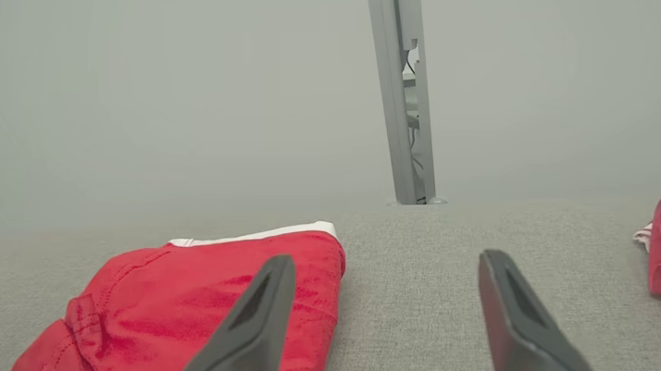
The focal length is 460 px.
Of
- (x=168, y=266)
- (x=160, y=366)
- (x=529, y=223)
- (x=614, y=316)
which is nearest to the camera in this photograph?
(x=160, y=366)

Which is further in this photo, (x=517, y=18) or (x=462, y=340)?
(x=517, y=18)

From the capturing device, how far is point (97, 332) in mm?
254

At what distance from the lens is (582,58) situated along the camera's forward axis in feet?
2.086

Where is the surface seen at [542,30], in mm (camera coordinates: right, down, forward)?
(300, -220, 639)

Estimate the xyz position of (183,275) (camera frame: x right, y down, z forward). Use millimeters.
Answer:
(-90, 56, 290)

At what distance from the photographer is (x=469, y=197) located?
0.763 metres

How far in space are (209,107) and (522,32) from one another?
51.8cm

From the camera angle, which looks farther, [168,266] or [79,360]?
[168,266]

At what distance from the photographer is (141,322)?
259mm

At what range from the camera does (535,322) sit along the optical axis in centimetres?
8.0

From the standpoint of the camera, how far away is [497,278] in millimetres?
92

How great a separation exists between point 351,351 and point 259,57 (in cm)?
58.9

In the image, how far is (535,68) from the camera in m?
0.661

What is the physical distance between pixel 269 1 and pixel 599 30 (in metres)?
0.479

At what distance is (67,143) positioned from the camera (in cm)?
92.9

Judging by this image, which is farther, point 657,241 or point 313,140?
point 313,140

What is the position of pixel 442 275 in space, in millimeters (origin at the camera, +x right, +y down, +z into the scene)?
(84, 68, 333)

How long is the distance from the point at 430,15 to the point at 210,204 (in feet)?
1.697

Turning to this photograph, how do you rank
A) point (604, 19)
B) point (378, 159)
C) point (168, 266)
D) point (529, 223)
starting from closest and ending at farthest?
point (168, 266), point (529, 223), point (604, 19), point (378, 159)

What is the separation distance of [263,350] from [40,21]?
3.079 feet

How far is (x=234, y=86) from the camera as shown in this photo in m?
0.795

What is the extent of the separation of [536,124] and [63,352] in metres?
0.666
